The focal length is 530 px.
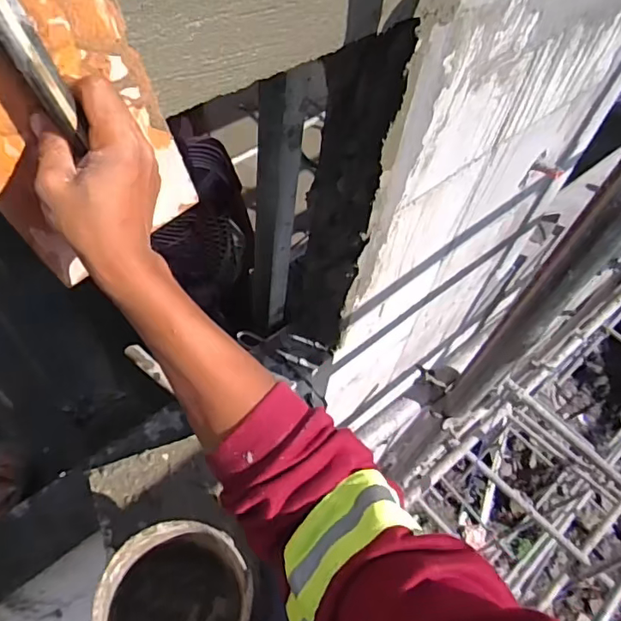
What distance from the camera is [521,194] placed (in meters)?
1.479

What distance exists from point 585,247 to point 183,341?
1.694 feet

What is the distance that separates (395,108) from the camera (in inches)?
28.77

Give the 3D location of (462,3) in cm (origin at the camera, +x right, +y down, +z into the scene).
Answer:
(18.7, -38.5, 66.0)

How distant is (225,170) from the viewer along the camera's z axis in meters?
1.712

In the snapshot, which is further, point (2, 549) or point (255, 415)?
point (2, 549)

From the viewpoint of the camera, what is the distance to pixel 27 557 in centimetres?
95.4

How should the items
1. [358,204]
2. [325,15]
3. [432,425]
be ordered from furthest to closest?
[432,425]
[358,204]
[325,15]

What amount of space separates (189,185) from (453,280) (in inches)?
47.96

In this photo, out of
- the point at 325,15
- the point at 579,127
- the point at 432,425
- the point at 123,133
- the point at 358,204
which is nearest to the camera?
the point at 123,133

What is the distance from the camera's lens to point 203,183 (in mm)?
1643

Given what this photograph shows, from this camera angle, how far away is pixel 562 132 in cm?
133.1

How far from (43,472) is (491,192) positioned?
2350 millimetres

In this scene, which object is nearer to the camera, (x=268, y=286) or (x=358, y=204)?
(x=358, y=204)

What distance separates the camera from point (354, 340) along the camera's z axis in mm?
1325

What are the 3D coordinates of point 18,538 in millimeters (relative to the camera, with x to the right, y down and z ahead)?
(-549, 423, 978)

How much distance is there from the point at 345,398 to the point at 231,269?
2.299 ft

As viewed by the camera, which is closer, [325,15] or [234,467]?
[234,467]

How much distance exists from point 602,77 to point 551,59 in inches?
14.07

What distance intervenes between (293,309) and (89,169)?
0.982 m

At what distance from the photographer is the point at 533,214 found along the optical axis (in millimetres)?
1673

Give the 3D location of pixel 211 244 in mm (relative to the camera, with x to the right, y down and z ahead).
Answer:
(-351, -232, 1818)

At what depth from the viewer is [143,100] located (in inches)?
16.25
